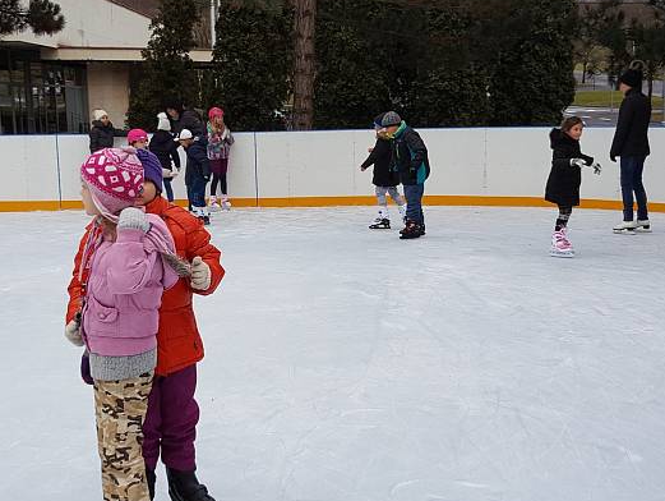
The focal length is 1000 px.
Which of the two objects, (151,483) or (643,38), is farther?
(643,38)

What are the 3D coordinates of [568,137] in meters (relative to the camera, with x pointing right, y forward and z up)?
(2.00, 8.54, 0.96)

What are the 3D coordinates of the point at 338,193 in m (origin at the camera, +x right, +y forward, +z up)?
(0.08, 13.59, 0.77)

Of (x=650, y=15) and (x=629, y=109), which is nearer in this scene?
(x=629, y=109)

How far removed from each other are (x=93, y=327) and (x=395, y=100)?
20.7m

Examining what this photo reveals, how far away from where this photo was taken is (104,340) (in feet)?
9.02

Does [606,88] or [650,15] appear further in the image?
[606,88]

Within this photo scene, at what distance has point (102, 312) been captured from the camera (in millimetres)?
2722

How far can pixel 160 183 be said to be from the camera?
3.09m

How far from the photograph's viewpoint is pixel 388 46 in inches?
740

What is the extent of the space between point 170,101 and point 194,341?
2148 cm

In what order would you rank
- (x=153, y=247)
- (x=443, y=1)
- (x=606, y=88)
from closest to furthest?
1. (x=153, y=247)
2. (x=443, y=1)
3. (x=606, y=88)

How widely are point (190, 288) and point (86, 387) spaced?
2.16 metres

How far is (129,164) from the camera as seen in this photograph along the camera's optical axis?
2728 mm

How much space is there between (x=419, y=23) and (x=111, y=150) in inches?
624

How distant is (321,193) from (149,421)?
10607 mm

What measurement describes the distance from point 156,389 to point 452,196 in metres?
10.5

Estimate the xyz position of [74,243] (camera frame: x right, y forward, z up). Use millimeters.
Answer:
(-2608, 10048, 71)

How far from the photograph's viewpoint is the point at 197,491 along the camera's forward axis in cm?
332

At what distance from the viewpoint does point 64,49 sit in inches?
1139

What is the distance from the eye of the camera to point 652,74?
1908 centimetres

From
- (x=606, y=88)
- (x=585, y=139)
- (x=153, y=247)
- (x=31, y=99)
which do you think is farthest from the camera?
(x=606, y=88)

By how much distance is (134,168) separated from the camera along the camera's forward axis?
8.96 ft
